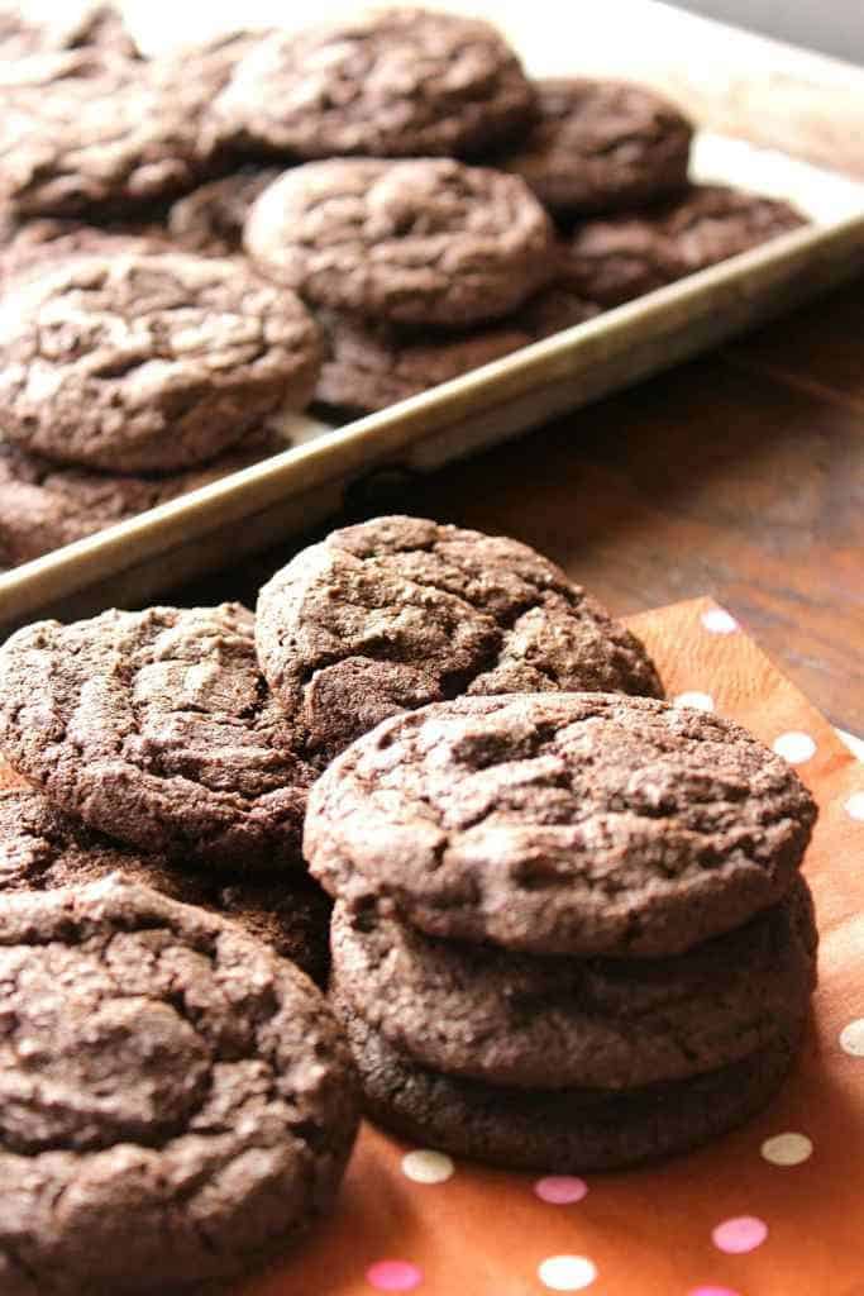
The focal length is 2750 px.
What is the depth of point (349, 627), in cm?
46.7
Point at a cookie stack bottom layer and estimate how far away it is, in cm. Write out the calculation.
Pixel: (573, 1039)
Endpoints: (352, 1047), (802, 1032)
Apparent size = √((802 - 352)² + (1047 - 1032)²) = 450 px
Physical size ≈ 6.8 cm
Distance from the camera = focal length × physical size / apparent size = 2750 × 6.8 / 450 = 41.6 cm
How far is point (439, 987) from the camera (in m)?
0.408
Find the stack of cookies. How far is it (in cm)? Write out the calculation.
Pixel: (564, 927)
Endpoints: (309, 838), (806, 1009)
Apparent size = √((806 - 309)² + (1009 - 838)²) = 526 px
Physical size ≈ 7.9 cm
Distance from the camera = focal length × physical size / apparent size = 2750 × 7.9 / 526 = 41.3 cm
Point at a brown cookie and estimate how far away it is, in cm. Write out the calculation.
Pixel: (562, 825)
Endpoints: (310, 819), (808, 832)
Apparent size = √((808 - 310)² + (832 - 819)²) = 498 px
Physical size ≈ 7.5 cm
Distance from the camera = focal length × physical size / apparent size = 2750 × 7.5 / 498 = 41.4 cm
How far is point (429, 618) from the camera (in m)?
0.475
